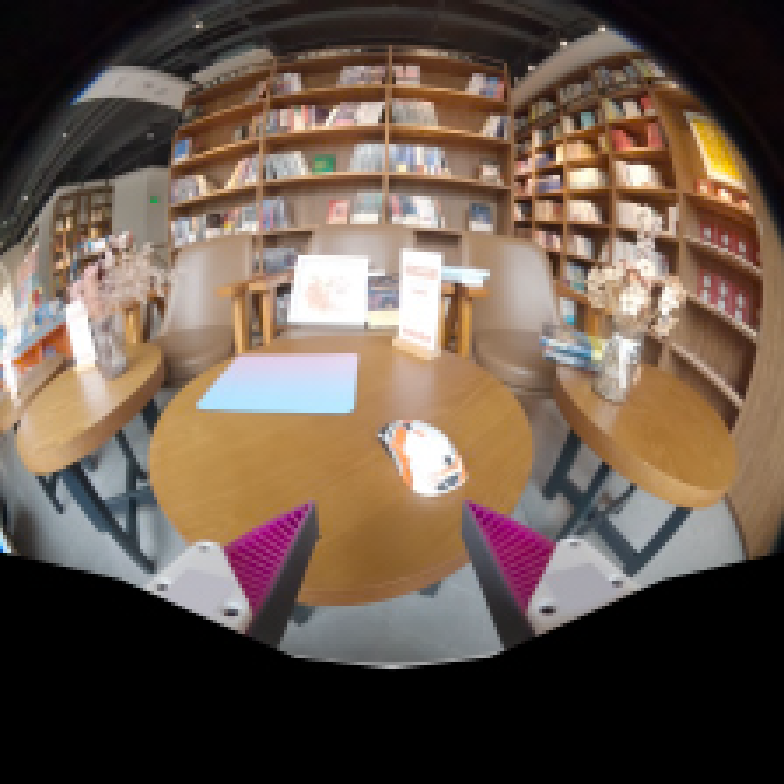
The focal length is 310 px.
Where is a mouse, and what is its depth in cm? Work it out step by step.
Location: (425, 460)
Edges: (398, 472), (447, 439)
Span in pixels = sqrt((447 - 398)**2 + (472 - 439)**2) = 59 px
True span ~ 6.6 cm
Depth = focal length * true span / span in pixels = 310 * 6.6 / 59 = 34.7 cm
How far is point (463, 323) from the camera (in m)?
0.925
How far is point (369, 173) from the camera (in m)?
1.581
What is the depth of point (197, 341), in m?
0.967
